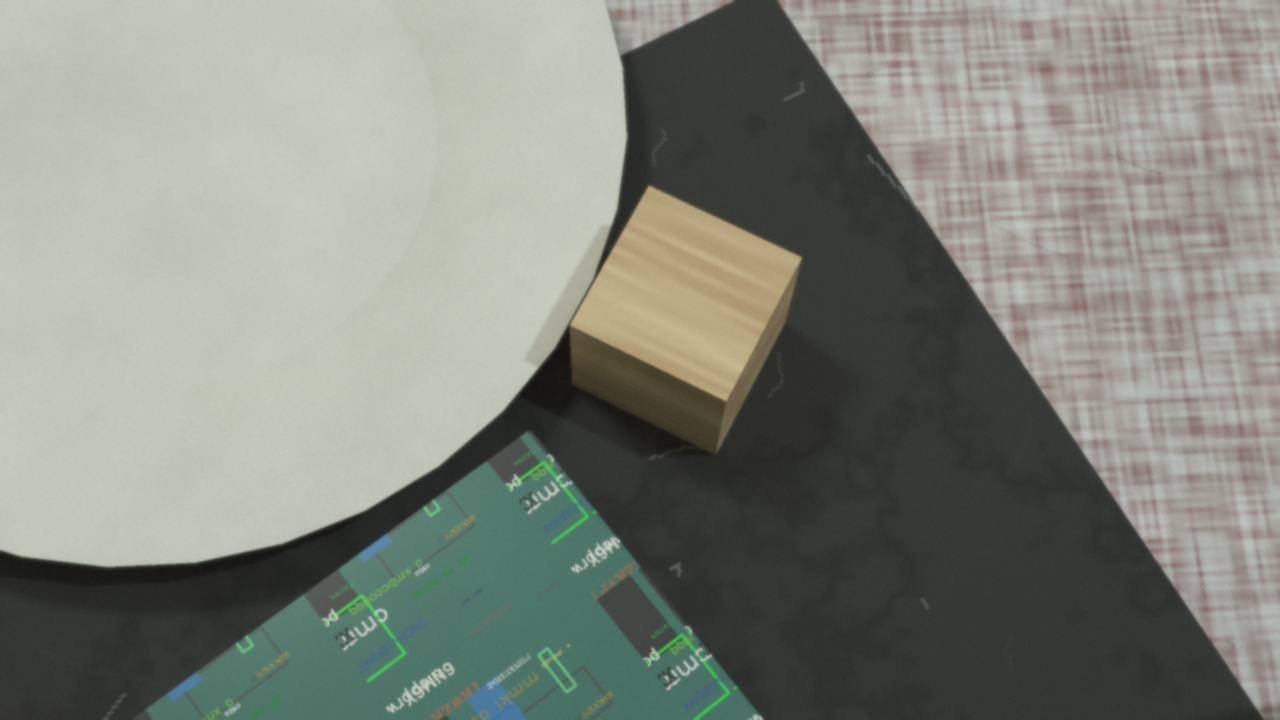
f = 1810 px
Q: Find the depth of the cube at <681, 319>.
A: approx. 43.8 centimetres
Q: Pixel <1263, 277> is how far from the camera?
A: approx. 49.2 centimetres
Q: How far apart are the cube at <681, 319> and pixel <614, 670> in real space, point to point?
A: approx. 8.6 centimetres
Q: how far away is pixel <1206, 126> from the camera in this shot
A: approx. 50.8 centimetres
